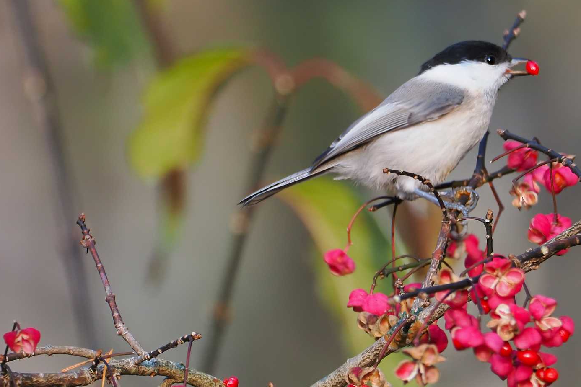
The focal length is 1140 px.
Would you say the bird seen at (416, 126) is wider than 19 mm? yes
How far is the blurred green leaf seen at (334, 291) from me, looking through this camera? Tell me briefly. The blurred green leaf seen at (334, 291) sits 454 mm from the camera.
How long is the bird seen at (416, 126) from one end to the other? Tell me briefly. At full length, the bird seen at (416, 126) measures close to 137 mm.
